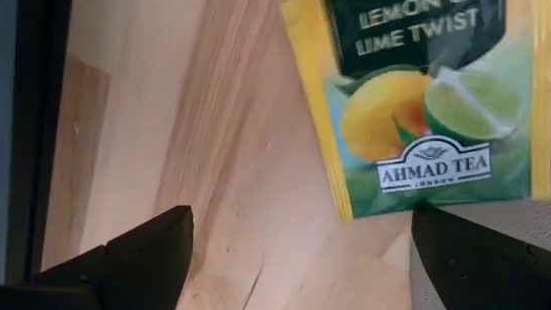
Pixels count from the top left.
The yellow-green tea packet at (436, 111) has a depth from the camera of 9 centimeters.
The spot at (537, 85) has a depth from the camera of 9 centimeters.
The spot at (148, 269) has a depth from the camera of 8 centimeters.
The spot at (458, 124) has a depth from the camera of 9 centimeters.
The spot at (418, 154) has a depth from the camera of 10 centimeters.
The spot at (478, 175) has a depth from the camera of 10 centimeters.
